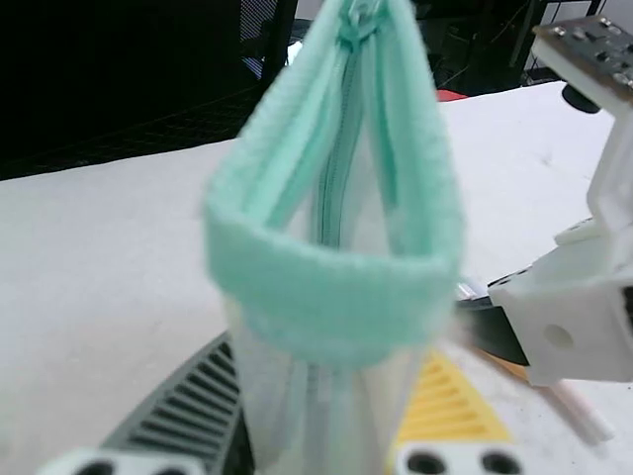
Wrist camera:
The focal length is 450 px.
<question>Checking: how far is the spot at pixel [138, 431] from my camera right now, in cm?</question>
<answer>8 cm.</answer>
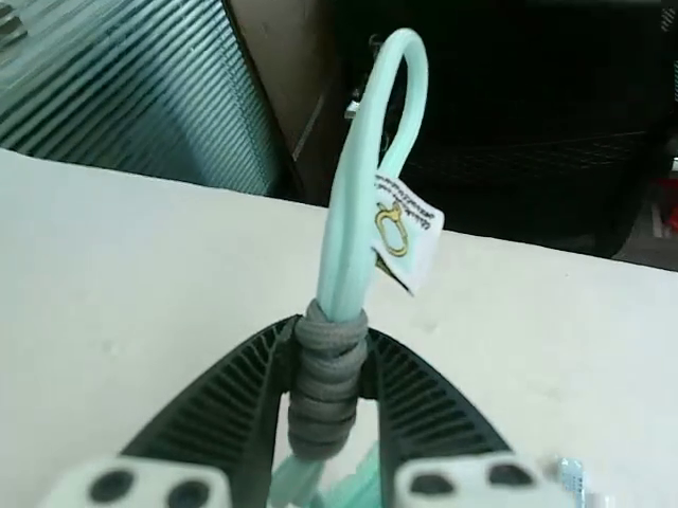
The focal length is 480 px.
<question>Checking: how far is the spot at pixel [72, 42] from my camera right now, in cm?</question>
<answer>80 cm.</answer>
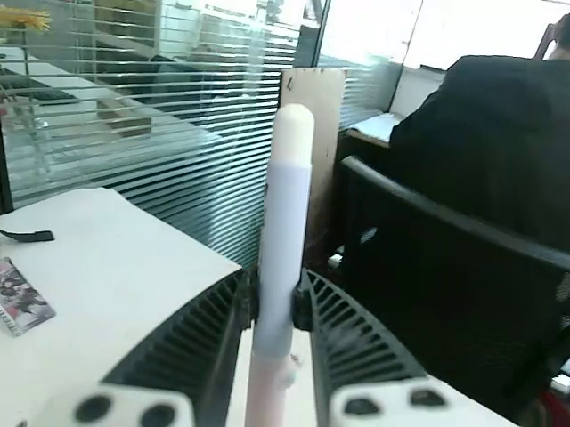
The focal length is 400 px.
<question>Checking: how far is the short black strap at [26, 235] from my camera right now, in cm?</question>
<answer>58 cm.</answer>
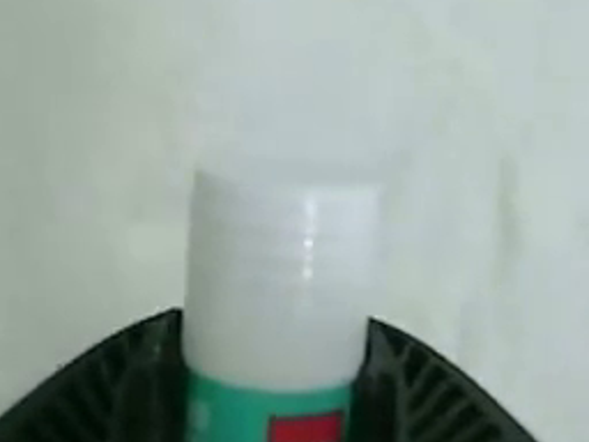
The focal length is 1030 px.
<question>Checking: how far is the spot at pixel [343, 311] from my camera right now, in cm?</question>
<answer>13 cm.</answer>
